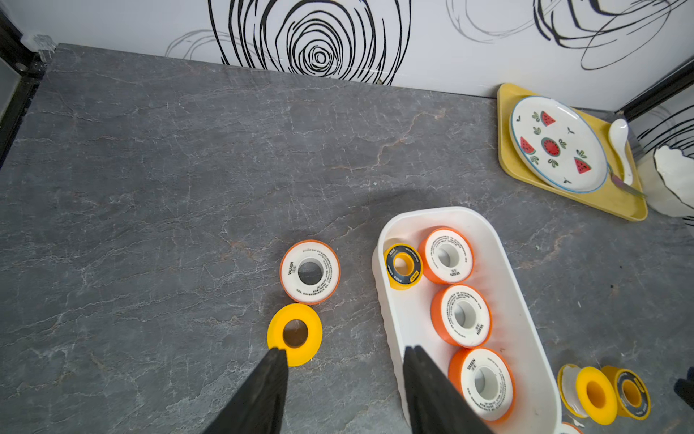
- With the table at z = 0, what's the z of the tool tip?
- The drop is 0.208 metres.
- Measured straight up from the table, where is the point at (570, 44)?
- It's 0.095 metres up.
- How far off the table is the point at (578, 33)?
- It's 0.111 metres up.
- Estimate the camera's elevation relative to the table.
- It's 0.313 metres up.
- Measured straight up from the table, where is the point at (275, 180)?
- It's 0.000 metres up.
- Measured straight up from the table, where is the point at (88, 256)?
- Its height is 0.000 metres.
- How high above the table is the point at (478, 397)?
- Its height is 0.026 metres.
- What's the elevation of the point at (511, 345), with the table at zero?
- Its height is 0.028 metres.
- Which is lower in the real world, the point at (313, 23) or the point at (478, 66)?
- It's the point at (478, 66).
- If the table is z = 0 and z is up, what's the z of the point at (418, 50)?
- Its height is 0.047 metres.
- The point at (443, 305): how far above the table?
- It's 0.027 metres up.
